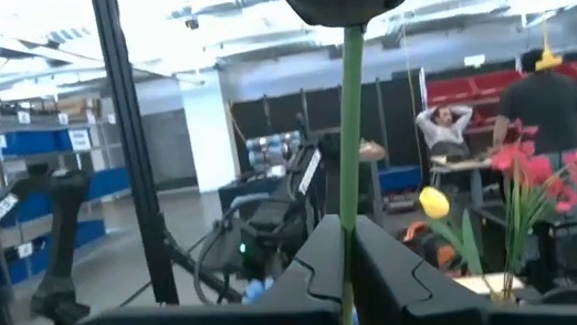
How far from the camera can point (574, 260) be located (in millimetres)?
1888

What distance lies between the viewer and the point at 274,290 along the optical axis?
0.207ft

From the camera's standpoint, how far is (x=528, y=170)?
1.592ft

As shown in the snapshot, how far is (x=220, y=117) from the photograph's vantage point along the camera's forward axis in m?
4.690

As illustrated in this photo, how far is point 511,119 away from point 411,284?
2.953m

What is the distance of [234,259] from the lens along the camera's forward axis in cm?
45.5

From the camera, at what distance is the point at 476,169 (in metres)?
3.055

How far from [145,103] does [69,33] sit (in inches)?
43.09

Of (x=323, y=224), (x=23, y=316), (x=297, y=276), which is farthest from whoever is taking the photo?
(x=23, y=316)

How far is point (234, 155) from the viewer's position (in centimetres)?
465.4

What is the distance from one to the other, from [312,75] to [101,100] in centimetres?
244.2

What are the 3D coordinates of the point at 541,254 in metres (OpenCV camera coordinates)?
(1.435, 0.524, 1.908)

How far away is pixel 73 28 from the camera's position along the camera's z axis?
4025mm

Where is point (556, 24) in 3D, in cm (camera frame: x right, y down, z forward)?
(318.9, -164.1, 401.6)

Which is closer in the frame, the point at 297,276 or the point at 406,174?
the point at 297,276

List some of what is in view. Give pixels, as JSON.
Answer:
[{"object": "dark-budded green stem", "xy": [348, 133]}]

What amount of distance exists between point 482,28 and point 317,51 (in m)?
2.009

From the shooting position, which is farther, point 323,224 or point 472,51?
point 472,51
